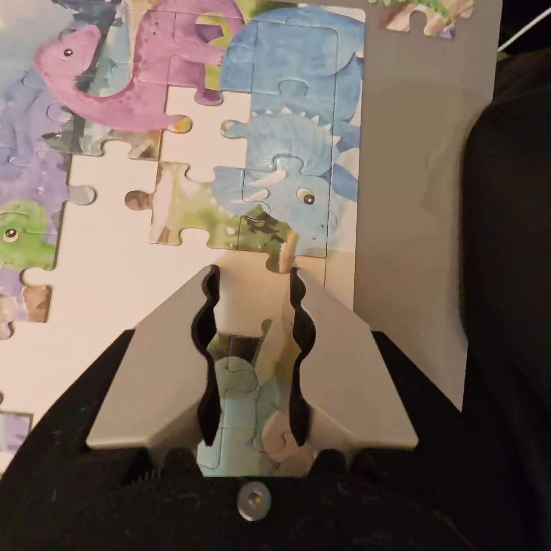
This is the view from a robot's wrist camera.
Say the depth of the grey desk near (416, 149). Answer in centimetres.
17.7 centimetres
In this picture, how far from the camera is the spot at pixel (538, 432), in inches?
5.0 inches
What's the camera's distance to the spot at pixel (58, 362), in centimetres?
13.6 centimetres
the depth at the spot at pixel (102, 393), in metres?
0.069 metres
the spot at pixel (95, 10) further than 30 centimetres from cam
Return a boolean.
false
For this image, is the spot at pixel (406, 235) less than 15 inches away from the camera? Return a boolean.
true
